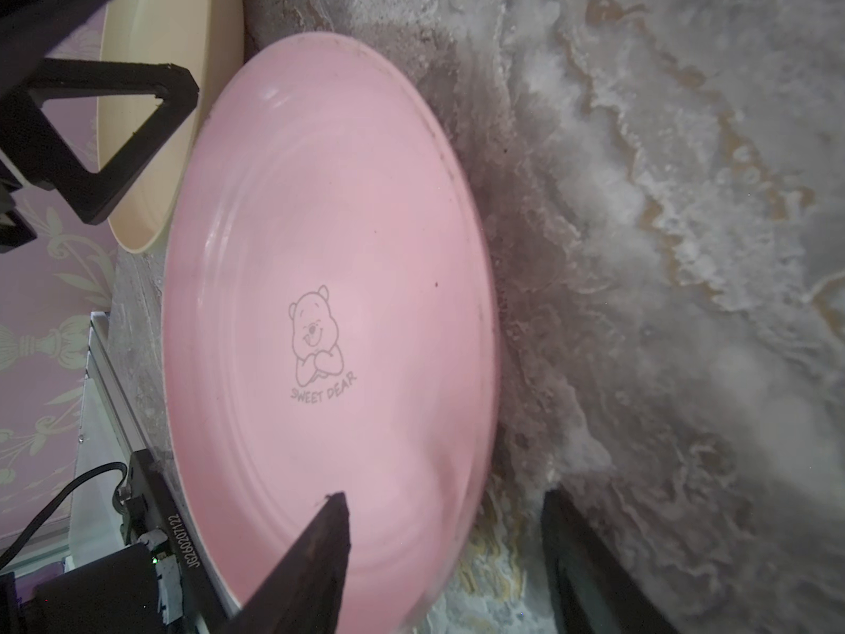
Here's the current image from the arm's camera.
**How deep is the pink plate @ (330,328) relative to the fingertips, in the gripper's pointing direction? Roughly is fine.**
Around 6 cm.

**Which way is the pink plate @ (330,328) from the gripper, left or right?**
Left.

